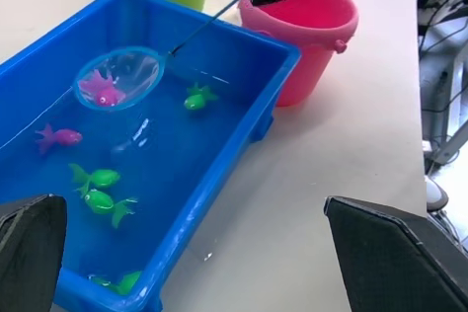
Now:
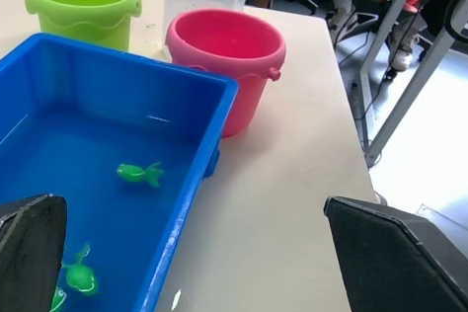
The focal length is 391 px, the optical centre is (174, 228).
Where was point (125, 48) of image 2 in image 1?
[200, 8]
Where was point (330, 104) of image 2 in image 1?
[399, 85]
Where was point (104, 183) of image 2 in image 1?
[160, 132]
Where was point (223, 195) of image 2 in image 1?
[270, 159]
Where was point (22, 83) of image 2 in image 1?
[99, 31]
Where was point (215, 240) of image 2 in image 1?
[254, 198]
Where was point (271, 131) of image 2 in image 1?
[330, 105]
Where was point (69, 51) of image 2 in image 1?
[145, 5]
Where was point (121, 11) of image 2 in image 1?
out of view
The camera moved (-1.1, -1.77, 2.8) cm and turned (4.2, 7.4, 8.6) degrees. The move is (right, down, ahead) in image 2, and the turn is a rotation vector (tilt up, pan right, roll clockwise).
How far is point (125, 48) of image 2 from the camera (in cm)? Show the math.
In image 1: (200, 8)
Lens distortion: small
With the camera's turn undone = (200, 8) rotated by (-4.2, -7.4, -8.6) degrees = (120, 46)
Disparity in x = 120 - 125 = -5 px, too small to triangulate
Depth by eye ~ 44.4 cm
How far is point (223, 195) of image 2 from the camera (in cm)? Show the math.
In image 1: (270, 159)
Lens distortion: small
With the camera's turn undone = (270, 159) rotated by (-4.2, -7.4, -8.6) degrees = (208, 180)
Disparity in x = 208 - 223 = -15 px
Pixels from centre = 208 - 174 = 34 px
Depth = (focal length * move right - pixels from centre * move ahead) / disparity = (391 * (-1.1) - 34 * 2.8) / (-15) = (-430.1 - 95.2) / (-15) = -525.3 / (-15) = 35.0 cm
